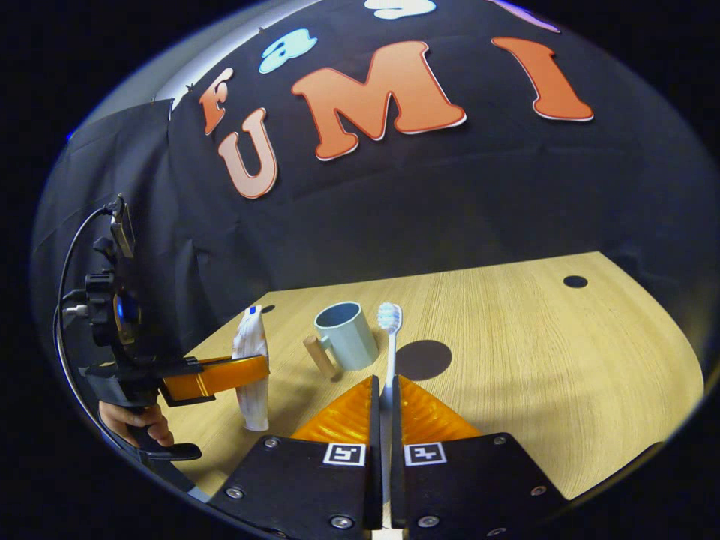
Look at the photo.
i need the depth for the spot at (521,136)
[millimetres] Depth: 327 millimetres.
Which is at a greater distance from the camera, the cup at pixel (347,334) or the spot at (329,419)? The cup at pixel (347,334) is further.
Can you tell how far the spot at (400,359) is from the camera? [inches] Estimated at 12.1 inches.
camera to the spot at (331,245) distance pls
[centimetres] About 69.1 centimetres.
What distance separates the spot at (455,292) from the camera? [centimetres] Approximately 45.2 centimetres.
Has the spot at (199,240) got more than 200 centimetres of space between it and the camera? No.
